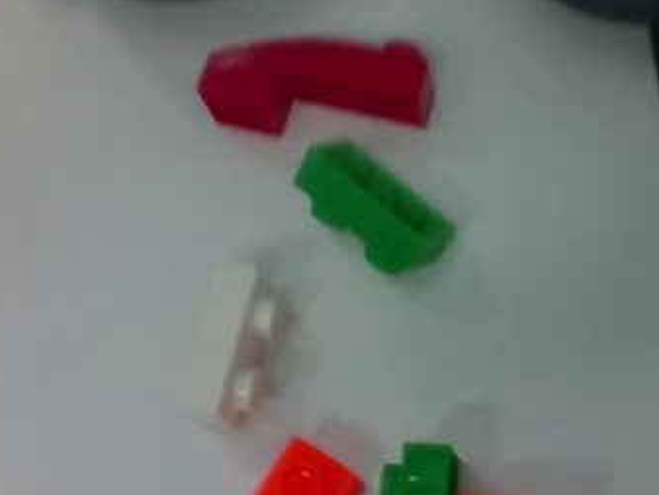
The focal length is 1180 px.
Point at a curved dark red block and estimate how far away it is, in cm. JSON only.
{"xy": [253, 85], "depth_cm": 25.3}
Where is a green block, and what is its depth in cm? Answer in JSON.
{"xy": [356, 196], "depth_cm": 24.5}
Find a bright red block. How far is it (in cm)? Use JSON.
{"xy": [309, 490], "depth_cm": 23.6}
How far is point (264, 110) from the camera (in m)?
0.255
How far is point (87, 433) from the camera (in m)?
0.253
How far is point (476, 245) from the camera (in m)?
0.255
